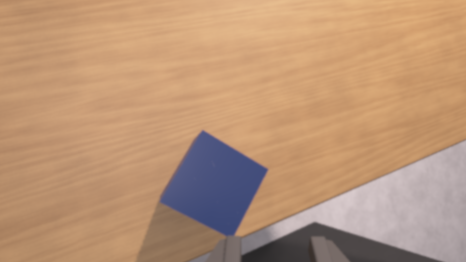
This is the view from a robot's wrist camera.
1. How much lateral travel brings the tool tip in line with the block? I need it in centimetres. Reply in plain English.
Close to 3.2 cm to the left.
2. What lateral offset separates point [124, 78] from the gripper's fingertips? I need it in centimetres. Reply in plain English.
10.1 cm to the left, roughly.
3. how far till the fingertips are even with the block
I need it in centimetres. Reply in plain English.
5.8 cm ahead.
